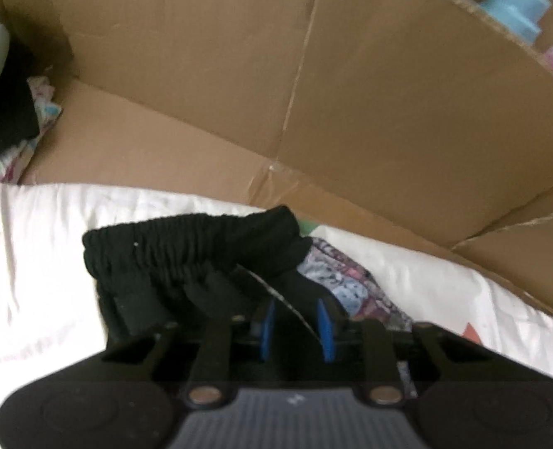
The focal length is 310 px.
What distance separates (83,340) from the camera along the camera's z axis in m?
0.190

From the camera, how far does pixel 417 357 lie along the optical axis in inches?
3.27

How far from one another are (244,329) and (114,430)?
6.2 centimetres

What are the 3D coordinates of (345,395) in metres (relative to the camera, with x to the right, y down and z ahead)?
(0.014, 0.036, 0.059)

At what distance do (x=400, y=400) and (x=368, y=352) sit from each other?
27mm

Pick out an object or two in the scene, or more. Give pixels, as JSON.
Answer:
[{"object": "black garment", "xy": [183, 264]}, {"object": "cardboard box", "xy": [340, 85]}]

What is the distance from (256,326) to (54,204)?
21.8 cm

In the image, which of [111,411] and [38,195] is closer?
[111,411]

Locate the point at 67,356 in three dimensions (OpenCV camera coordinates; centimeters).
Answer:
(-16.6, 10.0, 19.0)

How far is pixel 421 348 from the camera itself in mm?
82

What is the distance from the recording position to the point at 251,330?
0.104 m

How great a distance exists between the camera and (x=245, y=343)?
98mm

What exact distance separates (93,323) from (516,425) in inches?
9.31

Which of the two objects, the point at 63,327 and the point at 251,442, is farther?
the point at 63,327

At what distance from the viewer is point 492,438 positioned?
3.7cm

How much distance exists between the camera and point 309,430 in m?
0.049

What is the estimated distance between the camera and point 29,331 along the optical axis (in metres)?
0.198
